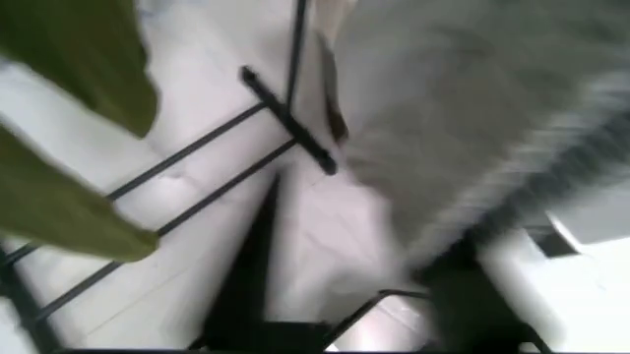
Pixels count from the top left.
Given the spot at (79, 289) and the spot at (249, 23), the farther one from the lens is the spot at (249, 23).
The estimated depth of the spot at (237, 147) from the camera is 84 centimetres.
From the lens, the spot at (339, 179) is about 86 centimetres away.
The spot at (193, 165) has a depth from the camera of 81 centimetres.
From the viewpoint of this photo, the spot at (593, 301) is 81 centimetres away.
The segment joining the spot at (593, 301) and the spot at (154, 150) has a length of 119 centimetres.
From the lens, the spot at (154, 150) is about 81 centimetres away.
